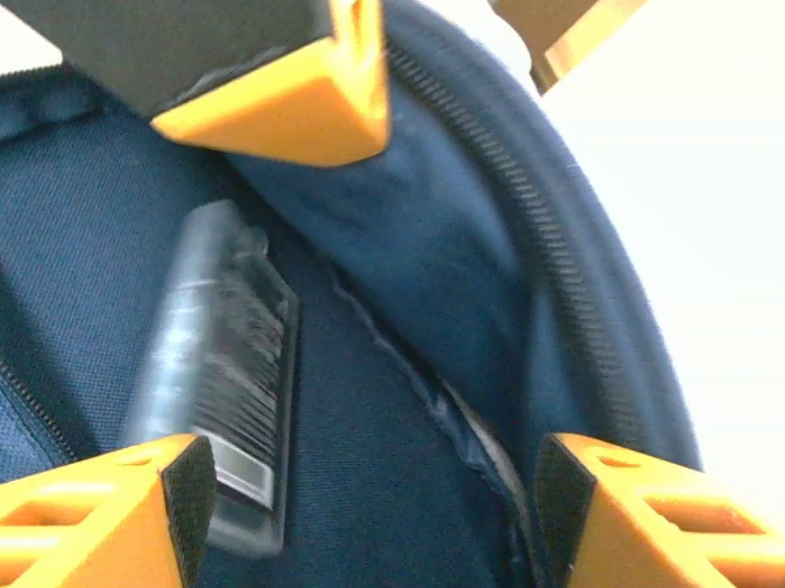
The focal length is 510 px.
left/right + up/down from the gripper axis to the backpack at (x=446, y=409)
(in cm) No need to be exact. 3 cm to the right, 7 cm down
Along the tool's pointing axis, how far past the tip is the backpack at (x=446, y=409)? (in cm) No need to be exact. roughly 9 cm
